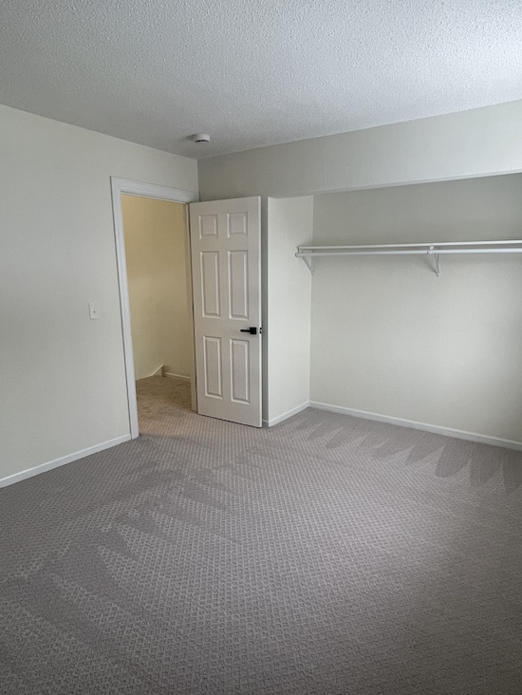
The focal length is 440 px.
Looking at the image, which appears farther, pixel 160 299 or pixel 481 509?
pixel 160 299

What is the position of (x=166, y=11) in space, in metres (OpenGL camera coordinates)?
(-0.36, 1.27, -1.73)

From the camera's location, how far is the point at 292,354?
14.1 ft

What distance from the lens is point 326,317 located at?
4.39 meters

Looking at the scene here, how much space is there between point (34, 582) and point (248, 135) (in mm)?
3157

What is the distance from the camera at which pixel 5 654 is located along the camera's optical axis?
167 centimetres

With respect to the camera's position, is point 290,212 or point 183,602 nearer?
point 183,602

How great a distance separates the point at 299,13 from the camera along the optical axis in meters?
1.74

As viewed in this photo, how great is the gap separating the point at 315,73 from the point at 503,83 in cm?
102

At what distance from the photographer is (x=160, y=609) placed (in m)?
1.89

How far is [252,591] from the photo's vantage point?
6.54 feet

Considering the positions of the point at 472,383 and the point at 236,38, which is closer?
the point at 236,38

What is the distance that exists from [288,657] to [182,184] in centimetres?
368

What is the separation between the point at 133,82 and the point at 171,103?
34 cm

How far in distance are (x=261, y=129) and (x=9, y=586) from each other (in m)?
3.16

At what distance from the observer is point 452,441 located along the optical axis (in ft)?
12.0

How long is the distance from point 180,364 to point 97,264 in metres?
2.46

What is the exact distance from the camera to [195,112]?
284 centimetres

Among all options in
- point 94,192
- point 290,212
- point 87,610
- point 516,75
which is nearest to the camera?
point 87,610

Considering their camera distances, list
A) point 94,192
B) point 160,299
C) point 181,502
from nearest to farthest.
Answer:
1. point 181,502
2. point 94,192
3. point 160,299

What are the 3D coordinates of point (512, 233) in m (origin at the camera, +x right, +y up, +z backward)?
(1.91, 0.86, -3.30)

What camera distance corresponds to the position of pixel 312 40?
194 cm

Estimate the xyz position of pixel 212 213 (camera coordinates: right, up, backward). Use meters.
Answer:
(-0.43, 1.19, -3.96)
